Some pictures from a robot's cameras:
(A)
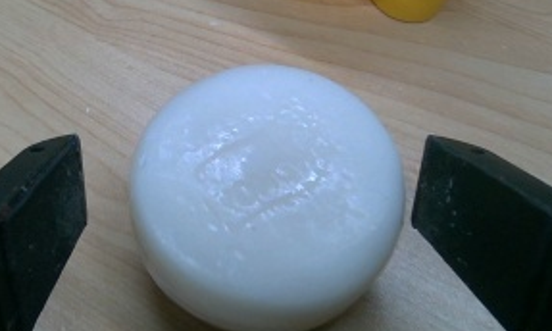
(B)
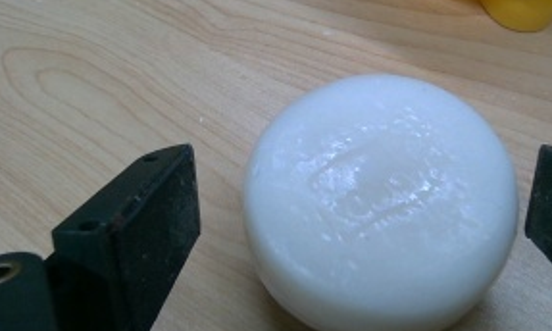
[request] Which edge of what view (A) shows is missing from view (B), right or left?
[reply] Right
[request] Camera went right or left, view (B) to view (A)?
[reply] Right
